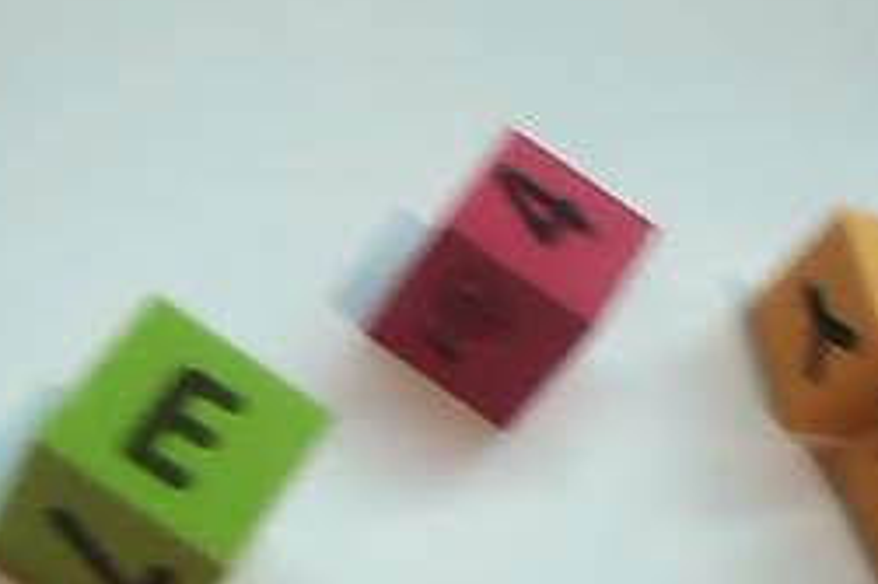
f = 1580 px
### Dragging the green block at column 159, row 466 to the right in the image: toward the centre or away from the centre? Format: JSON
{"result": "toward the centre"}

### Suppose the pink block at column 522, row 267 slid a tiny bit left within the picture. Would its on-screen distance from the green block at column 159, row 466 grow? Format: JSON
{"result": "no"}

